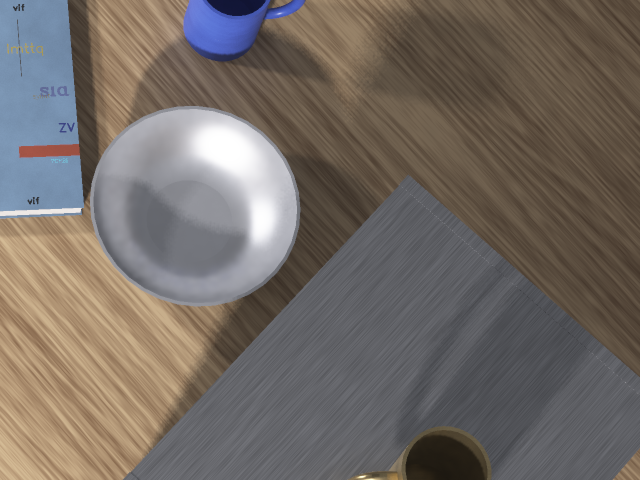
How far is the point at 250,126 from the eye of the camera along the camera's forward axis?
2.65m

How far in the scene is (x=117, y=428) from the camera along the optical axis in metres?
2.59

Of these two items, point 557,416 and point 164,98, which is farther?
point 164,98

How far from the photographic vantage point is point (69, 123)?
2647 mm

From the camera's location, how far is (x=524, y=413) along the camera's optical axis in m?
2.36

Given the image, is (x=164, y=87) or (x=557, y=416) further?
(x=164, y=87)

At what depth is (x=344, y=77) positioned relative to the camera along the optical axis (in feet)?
8.95

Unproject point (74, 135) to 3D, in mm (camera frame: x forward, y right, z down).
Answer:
(2644, -216, -92)

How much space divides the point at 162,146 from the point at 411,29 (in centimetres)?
26.7

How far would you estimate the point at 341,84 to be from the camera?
272.4cm

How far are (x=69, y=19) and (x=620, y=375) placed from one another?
0.64 m

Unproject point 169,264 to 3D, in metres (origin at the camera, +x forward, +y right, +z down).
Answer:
(2.638, -0.132, 0.022)

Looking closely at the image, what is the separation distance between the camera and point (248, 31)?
2.66 metres

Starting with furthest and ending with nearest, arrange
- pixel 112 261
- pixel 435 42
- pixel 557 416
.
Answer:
1. pixel 435 42
2. pixel 112 261
3. pixel 557 416

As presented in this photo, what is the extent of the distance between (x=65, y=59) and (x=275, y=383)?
0.47m

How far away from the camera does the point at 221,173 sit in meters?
2.67

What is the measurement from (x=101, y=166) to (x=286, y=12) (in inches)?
9.10

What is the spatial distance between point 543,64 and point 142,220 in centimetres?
40.7

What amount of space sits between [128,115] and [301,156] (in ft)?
0.52

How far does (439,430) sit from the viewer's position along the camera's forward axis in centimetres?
223.1

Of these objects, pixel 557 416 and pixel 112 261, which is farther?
pixel 112 261

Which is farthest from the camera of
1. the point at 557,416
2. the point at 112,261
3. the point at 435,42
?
the point at 435,42

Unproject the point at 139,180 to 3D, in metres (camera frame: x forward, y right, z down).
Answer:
(2.653, -0.160, -0.053)
